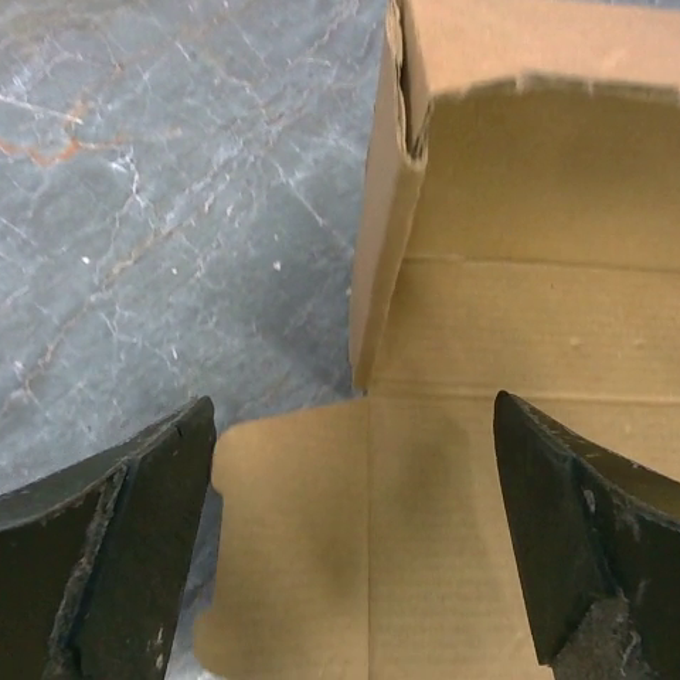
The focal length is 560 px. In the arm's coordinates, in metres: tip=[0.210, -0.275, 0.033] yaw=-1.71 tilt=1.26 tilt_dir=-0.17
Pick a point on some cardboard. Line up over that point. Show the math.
Cardboard: pixel (584, 234)
Going straight down, the gripper lands at: (347, 432)
Gap right in the picture ≈ 0.078 m
Gap up in the picture ≈ 0.064 m
Picture right, in the arm's axes = (cos(yaw), sin(yaw)) = (cos(-1.71), sin(-1.71)) = (-0.139, -0.990)
Picture up, in the arm's axes = (-sin(yaw), cos(yaw)) = (0.990, -0.139)
Move = gap right * picture right + gap up * picture up = 0.078 * (-0.139, -0.990) + 0.064 * (0.990, -0.139) = (0.053, -0.086) m
New position = tip + move = (0.210, -0.275) + (0.053, -0.086) = (0.263, -0.361) m
Distance to move = sqrt(0.053^2 + (-0.086)^2) = 0.101 m
Lined up before the move (within 0.02 m)? 0.101 >= 0.02, so no
